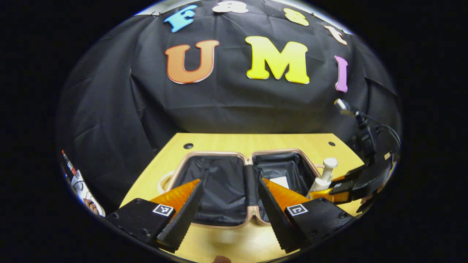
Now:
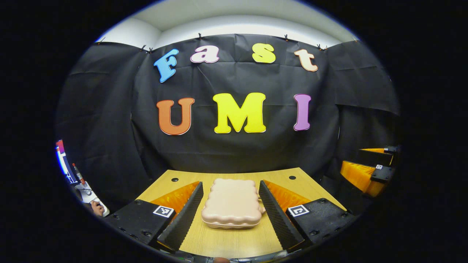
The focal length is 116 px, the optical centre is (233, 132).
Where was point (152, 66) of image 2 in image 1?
[162, 22]
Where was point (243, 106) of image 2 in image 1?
[284, 52]
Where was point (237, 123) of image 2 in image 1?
[277, 69]
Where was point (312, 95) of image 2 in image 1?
[348, 61]
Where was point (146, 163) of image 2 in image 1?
[148, 128]
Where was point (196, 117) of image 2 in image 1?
[221, 60]
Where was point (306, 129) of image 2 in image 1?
[345, 92]
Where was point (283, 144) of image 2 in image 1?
[324, 103]
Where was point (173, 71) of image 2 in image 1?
[190, 20]
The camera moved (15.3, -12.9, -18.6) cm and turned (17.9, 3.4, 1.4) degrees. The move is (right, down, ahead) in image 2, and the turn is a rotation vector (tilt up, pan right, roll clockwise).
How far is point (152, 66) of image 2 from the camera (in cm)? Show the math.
In image 1: (162, 22)
Lens distortion: too large to triangulate
Estimated depth ~ 65.0 cm
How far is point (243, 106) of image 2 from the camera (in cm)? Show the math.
In image 1: (284, 52)
Lens distortion: too large to triangulate
Estimated depth ~ 73.6 cm
